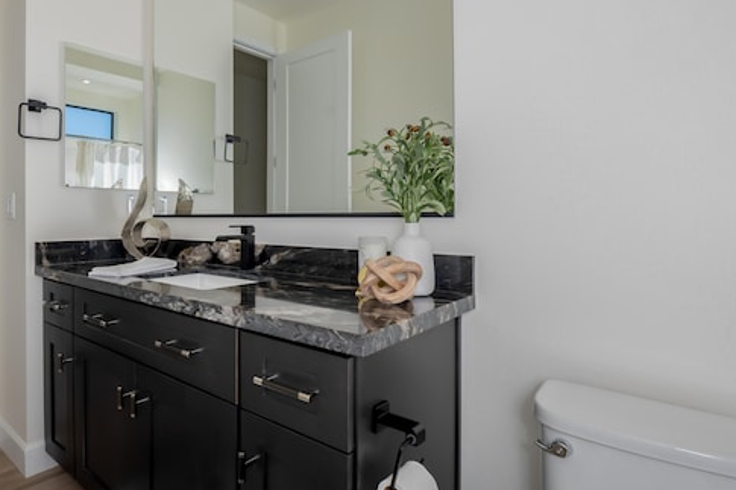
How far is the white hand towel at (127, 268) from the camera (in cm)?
173.8
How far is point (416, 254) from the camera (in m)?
1.22
